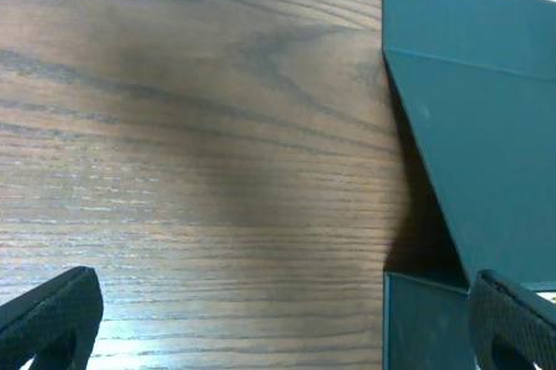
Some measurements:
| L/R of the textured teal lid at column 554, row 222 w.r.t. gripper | right |
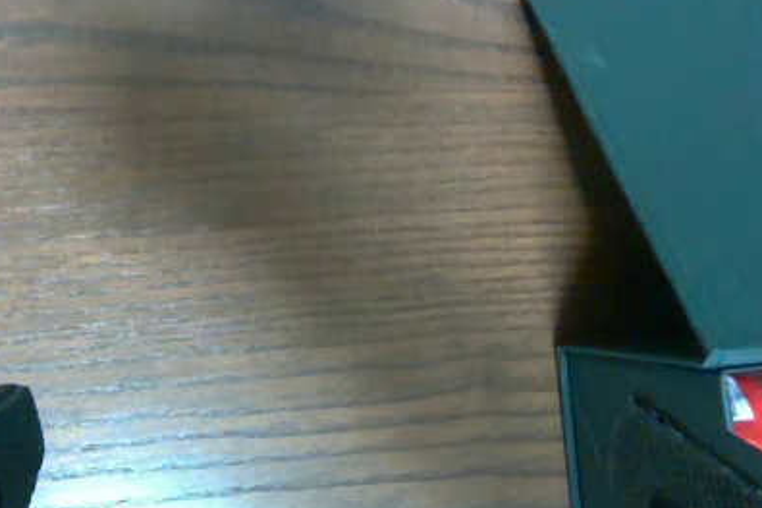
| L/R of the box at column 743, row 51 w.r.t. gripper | right |
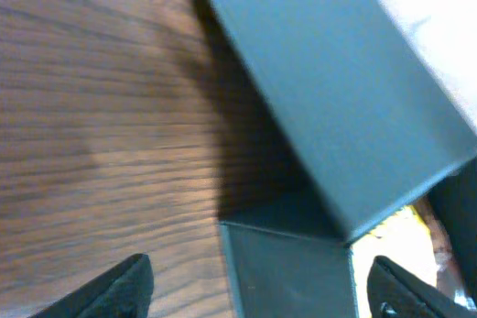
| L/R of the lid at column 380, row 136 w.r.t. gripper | right |
